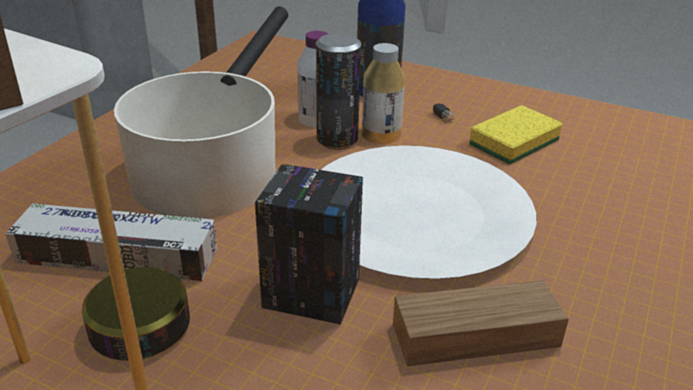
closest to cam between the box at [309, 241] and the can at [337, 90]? the box
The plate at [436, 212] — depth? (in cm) About 74.1 cm from the camera.
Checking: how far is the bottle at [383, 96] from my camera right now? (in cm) 83.7 cm from the camera.
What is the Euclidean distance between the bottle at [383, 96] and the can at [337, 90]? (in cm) About 6.2 cm, straight-line.
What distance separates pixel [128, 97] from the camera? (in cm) About 76.4 cm from the camera.
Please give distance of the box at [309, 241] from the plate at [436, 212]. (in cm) I get 22.3 cm.
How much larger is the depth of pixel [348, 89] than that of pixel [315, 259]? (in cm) That's about 24.5 cm.
